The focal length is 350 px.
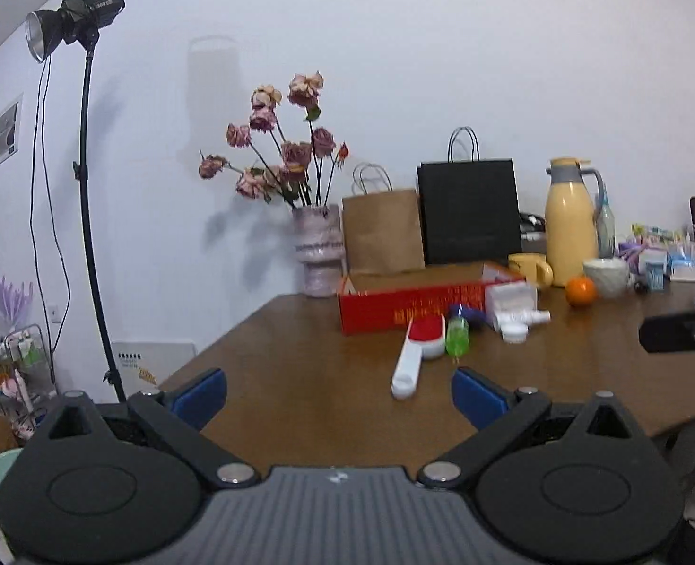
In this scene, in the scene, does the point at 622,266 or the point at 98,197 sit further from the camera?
the point at 98,197

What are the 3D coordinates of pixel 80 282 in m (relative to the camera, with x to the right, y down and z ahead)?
(-1.099, 0.002, 1.151)

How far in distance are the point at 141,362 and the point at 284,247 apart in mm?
739

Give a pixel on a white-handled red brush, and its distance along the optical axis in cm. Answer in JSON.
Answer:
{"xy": [418, 351], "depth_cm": 42.6}

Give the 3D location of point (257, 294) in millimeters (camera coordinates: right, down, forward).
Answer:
(-276, 36, 1066)

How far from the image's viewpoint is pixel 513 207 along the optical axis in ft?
2.70

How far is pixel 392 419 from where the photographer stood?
31.6 cm

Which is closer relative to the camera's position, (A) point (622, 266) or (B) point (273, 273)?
(A) point (622, 266)

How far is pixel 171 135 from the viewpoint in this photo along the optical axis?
3.302ft

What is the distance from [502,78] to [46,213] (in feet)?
6.09

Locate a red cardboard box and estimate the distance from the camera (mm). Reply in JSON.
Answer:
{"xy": [408, 305], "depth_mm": 570}

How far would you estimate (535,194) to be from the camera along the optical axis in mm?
913

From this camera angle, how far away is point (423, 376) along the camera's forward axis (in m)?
0.40

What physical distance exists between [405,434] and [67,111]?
5.592 ft

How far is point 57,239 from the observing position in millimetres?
1134

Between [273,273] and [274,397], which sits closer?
[274,397]

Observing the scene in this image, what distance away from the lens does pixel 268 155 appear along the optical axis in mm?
978

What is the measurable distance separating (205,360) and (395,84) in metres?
0.88

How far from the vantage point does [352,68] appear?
911 millimetres
